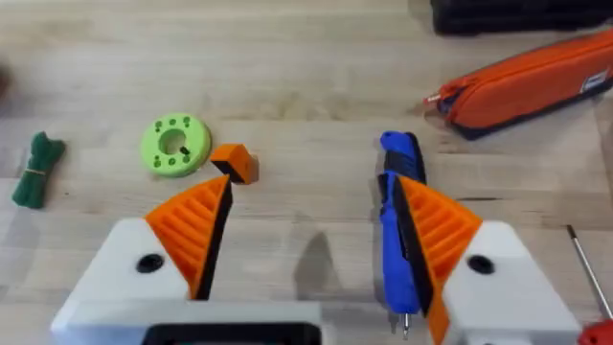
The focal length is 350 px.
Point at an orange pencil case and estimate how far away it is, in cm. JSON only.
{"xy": [554, 76], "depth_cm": 37.4}
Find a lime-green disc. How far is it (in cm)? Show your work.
Pixel: (175, 144)
Opposite edges: (141, 145), (210, 145)
Size in pixels = 210 - 141 = 69 px
Actual size ≈ 9.1 cm
Depth = focal length * actual size / size in pixels = 350 * 9.1 / 69 = 46.2 cm
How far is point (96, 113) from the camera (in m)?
0.505
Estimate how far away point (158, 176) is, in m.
0.463
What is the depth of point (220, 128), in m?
0.480
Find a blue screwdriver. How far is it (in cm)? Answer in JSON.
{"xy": [398, 143], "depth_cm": 41.4}
